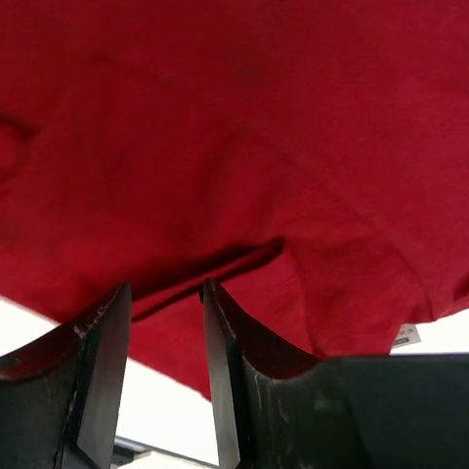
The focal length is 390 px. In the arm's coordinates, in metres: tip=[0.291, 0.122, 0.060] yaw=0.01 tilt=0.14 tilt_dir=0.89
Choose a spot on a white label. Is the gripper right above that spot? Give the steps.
White label: pixel (407, 336)
Going straight down, the gripper lands at: (162, 235)
Error right in the image ~ 0.137 m
Error up in the image ~ -0.078 m
Image right, in the arm's axes = (cos(yaw), sin(yaw)) = (cos(0.01), sin(0.01)) = (1.000, 0.010)
Image up, in the arm's axes = (-sin(yaw), cos(yaw)) = (-0.010, 1.000)
Move = error right * image right + error up * image up = 0.137 * (1.000, 0.010) + (-0.078) * (-0.010, 1.000) = (0.138, -0.077) m
New position = tip + move = (0.291, 0.122) + (0.138, -0.077) = (0.429, 0.045) m
Length of the move = sqrt(0.138**2 + (-0.077)**2) = 0.158 m
Lined up (within 0.02 m)? 0.158 >= 0.02, so no
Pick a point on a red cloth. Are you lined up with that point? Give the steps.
Red cloth: pixel (292, 150)
Going straight down, the gripper lands at: (162, 235)
Error right in the image ~ 0.048 m
Error up in the image ~ 0.043 m
Image right, in the arm's axes = (cos(yaw), sin(yaw)) = (cos(0.01), sin(0.01)) = (1.000, 0.010)
Image up, in the arm's axes = (-sin(yaw), cos(yaw)) = (-0.010, 1.000)
Move = error right * image right + error up * image up = 0.048 * (1.000, 0.010) + 0.043 * (-0.010, 1.000) = (0.048, 0.043) m
New position = tip + move = (0.291, 0.122) + (0.048, 0.043) = (0.339, 0.165) m
Length of the move = sqrt(0.048**2 + 0.043**2) = 0.064 m
Lined up (within 0.02 m)? 0.064 >= 0.02, so no
